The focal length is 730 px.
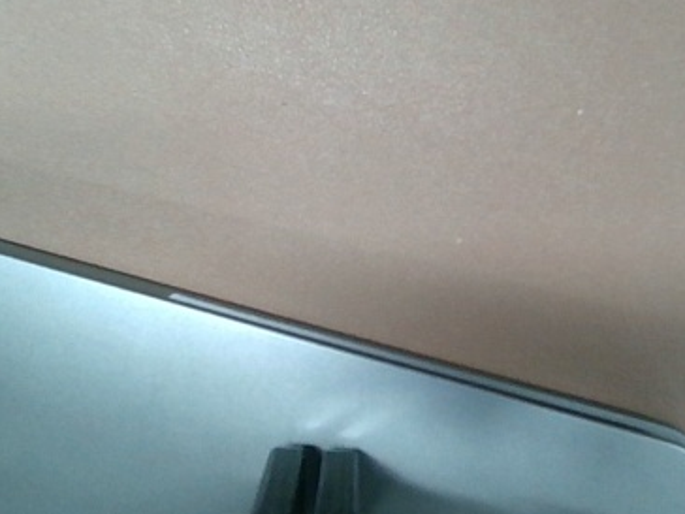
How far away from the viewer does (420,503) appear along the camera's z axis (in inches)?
6.56

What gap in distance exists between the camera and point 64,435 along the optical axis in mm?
183

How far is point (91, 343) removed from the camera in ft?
0.59

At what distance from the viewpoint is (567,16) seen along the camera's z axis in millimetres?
159

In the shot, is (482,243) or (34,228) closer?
(482,243)

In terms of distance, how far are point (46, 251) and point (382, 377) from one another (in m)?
0.09

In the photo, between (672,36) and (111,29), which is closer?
(672,36)

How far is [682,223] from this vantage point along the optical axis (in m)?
0.16

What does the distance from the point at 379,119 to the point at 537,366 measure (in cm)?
6.8

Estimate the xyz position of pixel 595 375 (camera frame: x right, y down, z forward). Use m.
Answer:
(0.058, 0.027, 0.165)

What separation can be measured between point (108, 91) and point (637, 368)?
142mm

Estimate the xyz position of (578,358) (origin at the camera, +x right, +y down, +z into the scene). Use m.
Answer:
(0.054, 0.023, 0.165)

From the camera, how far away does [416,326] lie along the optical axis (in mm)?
172

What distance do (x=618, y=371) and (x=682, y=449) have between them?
20 millimetres

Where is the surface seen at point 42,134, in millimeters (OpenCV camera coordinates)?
(-76, -31, 186)

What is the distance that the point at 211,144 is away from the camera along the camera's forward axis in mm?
177

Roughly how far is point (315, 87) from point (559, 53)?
2.22 inches

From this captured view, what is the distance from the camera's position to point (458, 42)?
0.537ft

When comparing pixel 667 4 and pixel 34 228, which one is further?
pixel 34 228

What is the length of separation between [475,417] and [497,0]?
94mm

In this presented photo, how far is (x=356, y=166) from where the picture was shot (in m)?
0.17
